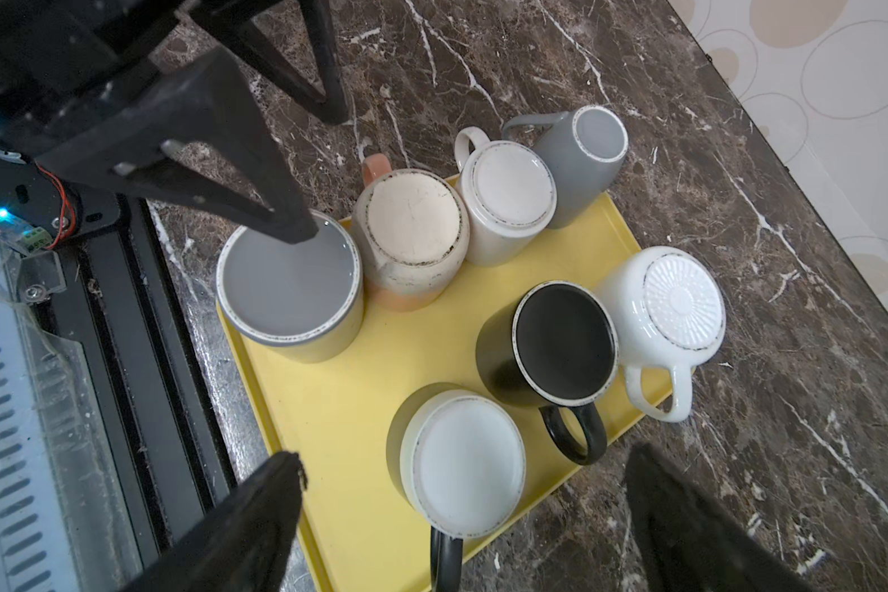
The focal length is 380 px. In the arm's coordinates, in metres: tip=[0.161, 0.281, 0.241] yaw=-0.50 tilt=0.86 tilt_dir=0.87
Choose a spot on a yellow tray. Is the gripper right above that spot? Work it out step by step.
Yellow tray: at (324, 406)
Where the gripper would land: (404, 432)
Offset right in the picture ≈ -0.056 m
Offset up in the picture ≈ 0.014 m
Picture right, in the arm's axes = (cos(yaw), sin(yaw)) = (cos(-0.50), sin(-0.50)) = (0.878, -0.479)
Picture up, in the arm's axes = (-sin(yaw), cos(yaw)) = (0.479, 0.878)
Move = offset right × picture right + offset up × picture up = -0.056 × (0.878, -0.479) + 0.014 × (0.479, 0.878) = (-0.042, 0.039) m
New position = tip + move = (0.161, 0.281) + (-0.042, 0.039) = (0.119, 0.320) m
Length of the move = √((-0.042)² + 0.039²) = 0.057 m
Lined up (within 0.02 m)? 0.057 ≥ 0.02, so no
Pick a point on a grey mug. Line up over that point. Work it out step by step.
Grey mug: at (583, 146)
Where the gripper would land: (404, 432)
Offset right in the picture ≈ 0.132 m
Offset up in the picture ≈ 0.198 m
Picture right, in the arm's axes = (cos(yaw), sin(yaw)) = (cos(-0.50), sin(-0.50)) = (0.878, -0.479)
Picture up, in the arm's axes = (-sin(yaw), cos(yaw)) = (0.479, 0.878)
Move = offset right × picture right + offset up × picture up = 0.132 × (0.878, -0.479) + 0.198 × (0.479, 0.878) = (0.211, 0.111) m
New position = tip + move = (0.161, 0.281) + (0.211, 0.111) = (0.372, 0.392) m
Length of the move = √(0.211² + 0.111²) = 0.238 m
Lined up before moving (within 0.02 m)? 0.238 ≥ 0.02, so no
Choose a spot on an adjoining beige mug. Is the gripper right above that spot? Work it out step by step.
Adjoining beige mug: at (410, 214)
Where the gripper would land: (404, 432)
Offset right in the picture ≈ -0.003 m
Offset up in the picture ≈ 0.129 m
Picture right, in the arm's axes = (cos(yaw), sin(yaw)) = (cos(-0.50), sin(-0.50)) = (0.878, -0.479)
Picture up, in the arm's axes = (-sin(yaw), cos(yaw)) = (0.479, 0.878)
Move = offset right × picture right + offset up × picture up = -0.003 × (0.878, -0.479) + 0.129 × (0.479, 0.878) = (0.059, 0.115) m
New position = tip + move = (0.161, 0.281) + (0.059, 0.115) = (0.220, 0.396) m
Length of the move = √(0.059² + 0.115²) = 0.129 m
Lined up (within 0.02 m)? 0.129 ≥ 0.02, so no
